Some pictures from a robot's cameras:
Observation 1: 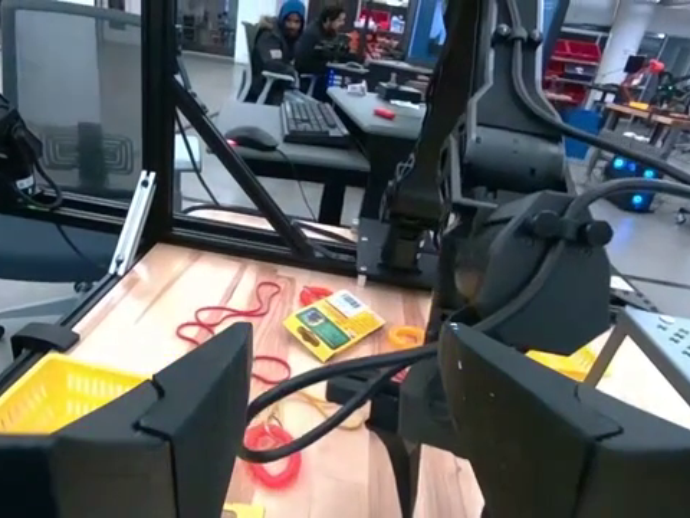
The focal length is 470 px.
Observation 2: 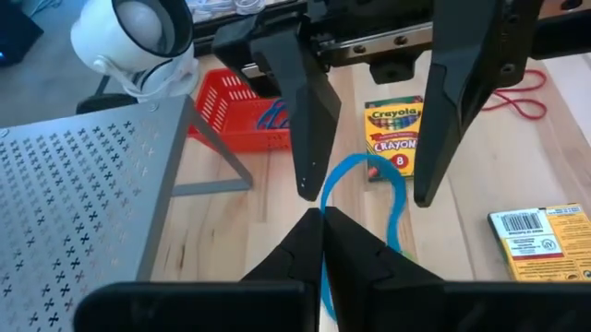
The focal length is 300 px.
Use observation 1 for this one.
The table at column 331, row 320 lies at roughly fifty-five centimetres from the camera.
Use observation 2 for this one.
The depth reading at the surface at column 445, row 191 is thirty centimetres.
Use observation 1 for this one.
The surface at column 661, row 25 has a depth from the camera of four hundred fifty-two centimetres.
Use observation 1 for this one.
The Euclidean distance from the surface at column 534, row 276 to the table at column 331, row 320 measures thirty-five centimetres.
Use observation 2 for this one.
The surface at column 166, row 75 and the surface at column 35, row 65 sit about three hundred five centimetres from each other.
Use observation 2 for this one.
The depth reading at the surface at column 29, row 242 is twenty-one centimetres.
